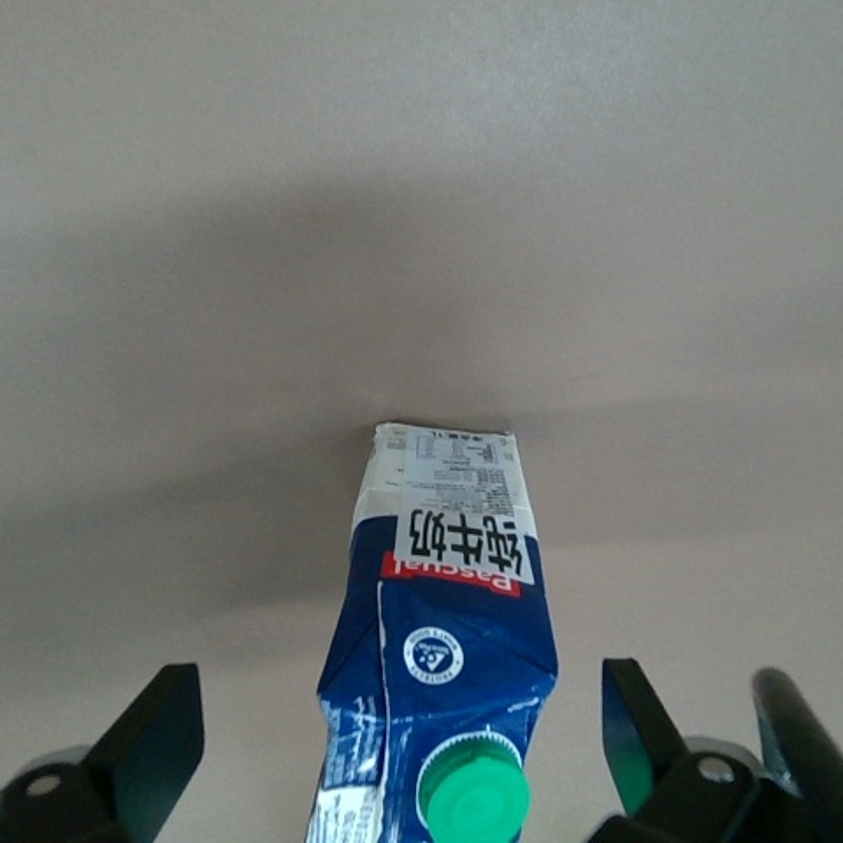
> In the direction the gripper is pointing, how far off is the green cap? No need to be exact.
16 mm.
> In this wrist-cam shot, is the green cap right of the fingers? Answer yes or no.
Yes.
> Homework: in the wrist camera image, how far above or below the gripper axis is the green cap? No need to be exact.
41 mm down.
